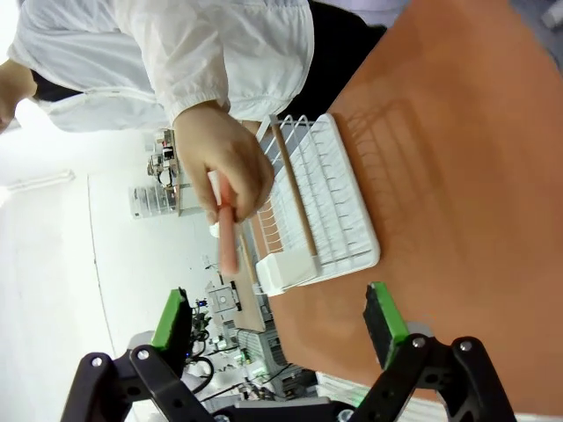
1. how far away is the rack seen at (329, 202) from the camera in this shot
0.68 m
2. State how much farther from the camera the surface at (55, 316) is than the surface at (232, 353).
1.07 m
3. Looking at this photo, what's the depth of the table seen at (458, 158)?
0.37 m
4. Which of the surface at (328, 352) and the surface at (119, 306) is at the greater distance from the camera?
the surface at (119, 306)
